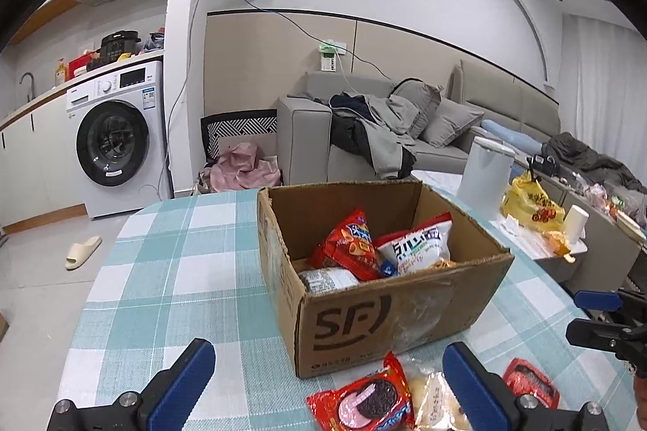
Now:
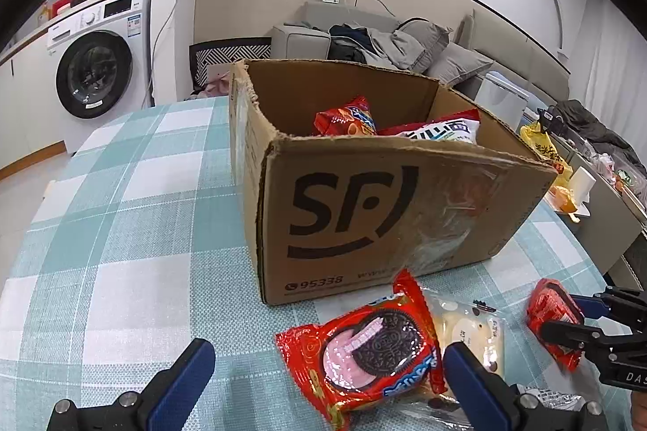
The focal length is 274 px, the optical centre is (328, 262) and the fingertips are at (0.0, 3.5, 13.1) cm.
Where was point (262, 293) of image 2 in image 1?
[296, 371]
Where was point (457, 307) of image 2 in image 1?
[433, 371]
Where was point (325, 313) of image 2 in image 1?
[339, 381]
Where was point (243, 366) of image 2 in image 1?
[285, 418]
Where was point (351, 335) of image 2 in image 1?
[356, 395]
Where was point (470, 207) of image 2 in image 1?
[435, 304]
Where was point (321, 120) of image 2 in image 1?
[329, 247]
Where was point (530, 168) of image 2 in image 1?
[482, 267]
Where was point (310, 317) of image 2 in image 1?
[329, 385]
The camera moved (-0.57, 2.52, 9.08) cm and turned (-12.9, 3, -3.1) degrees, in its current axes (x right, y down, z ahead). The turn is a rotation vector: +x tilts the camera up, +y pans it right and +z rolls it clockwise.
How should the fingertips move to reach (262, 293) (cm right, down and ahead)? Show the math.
Match in image 1: (296, 371)
Lens distortion: too large to triangulate
Depth by eye: about 16.8 cm
Right of the camera = (x - centre x) * depth / focal length = (262 - 328) * 16.8 / 274 = -4.0 cm
Down from the camera = (y - centre y) * depth / focal length = (293 - 262) * 16.8 / 274 = 1.9 cm
From the fingertips = (right, down, depth) - fingertips = (-4.0, 1.9, 16.8) - (0.0, 3.5, 13.1) = (-4.0, -1.6, 3.7) cm
Is that point where the fingertips would close? no
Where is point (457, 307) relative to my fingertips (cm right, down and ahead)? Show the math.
Match in image 1: (433, 371)
Lens distortion: noticeable, but triangulation still works here
With the camera's turn undone = (433, 371) rotated by (12.9, -3, 3.1) degrees = (407, 308)
Shift in x = 407 - 457 = -50 px
Pixels from centre = 407 - 328 = 79 px
Depth = (focal length * move right - pixels from centre * move ahead) / shift = (274 * (-0.57) - 79 * 9.08) / (-50) = (-156.18 - 717.32) / (-50) = -873.5 / (-50) = 17.5 cm
Right of the camera: about 9.1 cm
Down from the camera: about 3.1 cm
From the fingertips = (right, down, depth) - fingertips = (9.1, 3.1, 17.5) - (0.0, 3.5, 13.1) = (9.1, -0.4, 4.4) cm
Is that point where the fingertips would close? no
